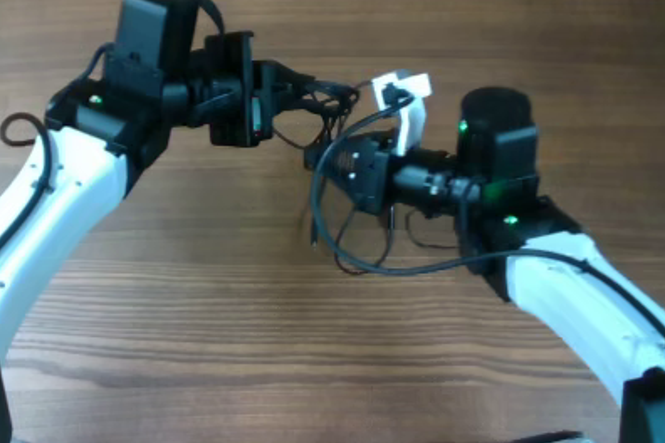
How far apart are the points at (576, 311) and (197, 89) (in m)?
0.34
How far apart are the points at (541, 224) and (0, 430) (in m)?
0.44
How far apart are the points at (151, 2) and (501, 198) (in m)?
0.34
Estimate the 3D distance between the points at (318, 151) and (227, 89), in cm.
15.4
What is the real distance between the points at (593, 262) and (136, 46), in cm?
37.8
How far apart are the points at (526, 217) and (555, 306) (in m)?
0.10
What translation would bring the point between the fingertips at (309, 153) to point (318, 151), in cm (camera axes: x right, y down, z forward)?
0.7, -0.1, -1.3
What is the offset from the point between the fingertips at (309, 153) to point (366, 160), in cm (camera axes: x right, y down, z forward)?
5.0, 1.0, -5.5
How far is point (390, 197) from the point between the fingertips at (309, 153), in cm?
10.2
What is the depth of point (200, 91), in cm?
64.6
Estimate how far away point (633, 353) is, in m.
0.47
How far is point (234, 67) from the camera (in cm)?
67.0
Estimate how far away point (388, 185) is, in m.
0.72
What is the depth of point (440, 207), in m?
0.71
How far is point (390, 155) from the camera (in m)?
0.70
